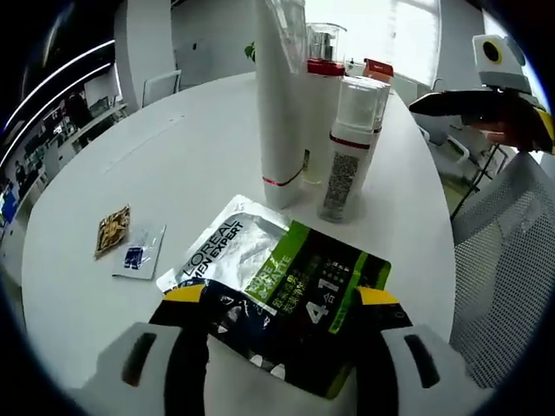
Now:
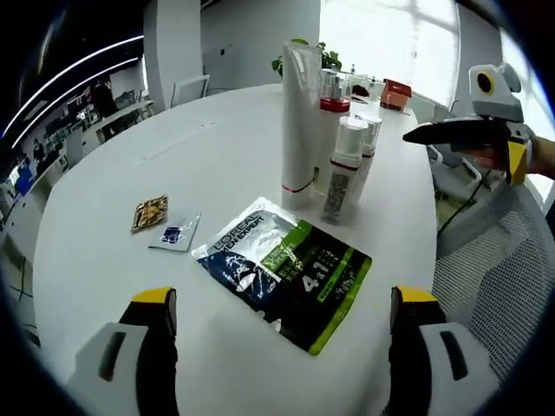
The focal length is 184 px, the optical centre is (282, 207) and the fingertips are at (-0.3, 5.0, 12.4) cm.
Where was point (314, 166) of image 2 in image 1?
[304, 149]
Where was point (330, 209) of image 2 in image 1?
[332, 203]
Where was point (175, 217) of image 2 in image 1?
[138, 233]
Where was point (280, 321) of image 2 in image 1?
[284, 367]
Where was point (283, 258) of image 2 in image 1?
[275, 281]
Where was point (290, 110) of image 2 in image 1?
[269, 76]
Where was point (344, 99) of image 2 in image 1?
[337, 61]
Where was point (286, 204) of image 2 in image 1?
[271, 202]
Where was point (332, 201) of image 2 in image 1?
[334, 193]
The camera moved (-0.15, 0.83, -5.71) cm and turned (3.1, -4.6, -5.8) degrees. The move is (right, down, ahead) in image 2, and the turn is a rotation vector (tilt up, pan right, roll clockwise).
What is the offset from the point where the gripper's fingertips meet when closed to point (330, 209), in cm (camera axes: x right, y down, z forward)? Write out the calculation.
Same point in image 1: (332, 203)
Lens distortion: small
Without the rotation = (332, 203) rotated by (-3.1, 4.6, 5.8) degrees = (348, 219)
Disparity in x = 348 − 330 = 18 px
Pixels from centre = 348 − 282 = 66 px
Depth = (focal length × move right − pixels from centre × move ahead) / disparity = (184 × (-0.15) − 66 × (-5.71)) / 18 = (-27.6 − (-376.86)) / 18 = 349.26 / 18 = 19.4 cm
Right of the camera ≈ 5.3 cm
Down from the camera ≈ 0.2 cm
From the fingertips = (right, down, depth) − fingertips = (5.3, 0.2, 19.4) − (-0.3, 5.0, 12.4) = (5.6, -4.8, 7.0) cm
Is that point where the fingertips would close? no
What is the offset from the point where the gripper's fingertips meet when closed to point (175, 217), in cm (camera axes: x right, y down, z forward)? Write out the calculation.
Same point in image 1: (138, 233)
Lens distortion: too large to triangulate
Depth by eye ≈ 22.1 cm
Right of the camera ≈ -14.5 cm
Down from the camera ≈ 1.3 cm
From the fingertips = (right, down, depth) − fingertips = (-14.5, 1.3, 22.1) − (-0.3, 5.0, 12.4) = (-14.2, -3.7, 9.7) cm
Is that point where the fingertips would close? no
